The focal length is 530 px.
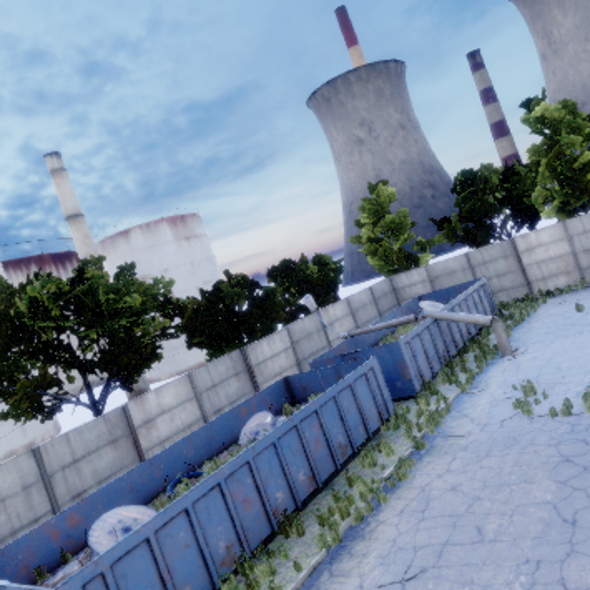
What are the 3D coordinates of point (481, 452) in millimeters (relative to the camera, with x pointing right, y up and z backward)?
(4818, -4019, -13452)

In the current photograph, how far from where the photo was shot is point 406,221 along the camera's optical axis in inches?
1426

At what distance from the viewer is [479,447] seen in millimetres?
13766

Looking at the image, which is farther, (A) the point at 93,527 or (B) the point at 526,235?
(B) the point at 526,235

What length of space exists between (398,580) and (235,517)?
164 inches

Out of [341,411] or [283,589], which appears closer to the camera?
[283,589]

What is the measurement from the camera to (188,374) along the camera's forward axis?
21.2m

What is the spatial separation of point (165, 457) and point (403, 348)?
9.04 metres

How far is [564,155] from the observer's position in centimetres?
2942

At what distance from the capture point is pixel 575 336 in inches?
782

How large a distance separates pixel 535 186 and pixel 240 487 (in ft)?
98.0

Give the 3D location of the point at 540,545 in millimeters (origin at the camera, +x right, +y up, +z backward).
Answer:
(4304, -4339, -9115)

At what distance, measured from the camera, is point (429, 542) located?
10565 millimetres

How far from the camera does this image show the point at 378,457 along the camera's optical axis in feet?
51.7

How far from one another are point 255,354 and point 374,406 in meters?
7.60

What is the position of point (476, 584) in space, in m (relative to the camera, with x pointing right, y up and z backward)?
(3.06, -4.80, -8.87)

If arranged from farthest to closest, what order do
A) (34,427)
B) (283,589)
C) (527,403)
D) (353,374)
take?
1. (34,427)
2. (353,374)
3. (527,403)
4. (283,589)

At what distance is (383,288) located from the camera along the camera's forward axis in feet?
112

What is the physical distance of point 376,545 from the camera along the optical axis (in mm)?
11219

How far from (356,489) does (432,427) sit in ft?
11.0

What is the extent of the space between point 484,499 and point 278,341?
14848mm

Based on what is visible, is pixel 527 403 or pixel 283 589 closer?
pixel 283 589

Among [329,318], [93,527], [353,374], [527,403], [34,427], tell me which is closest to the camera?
[93,527]
